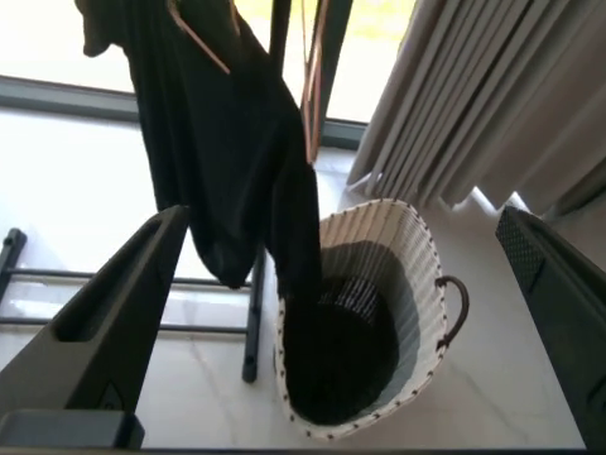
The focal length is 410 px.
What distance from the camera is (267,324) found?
1.10 m

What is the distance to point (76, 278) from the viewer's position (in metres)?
1.11

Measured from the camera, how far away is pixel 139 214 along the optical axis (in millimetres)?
1234

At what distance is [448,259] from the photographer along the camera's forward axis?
131.9 cm

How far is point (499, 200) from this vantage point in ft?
4.62
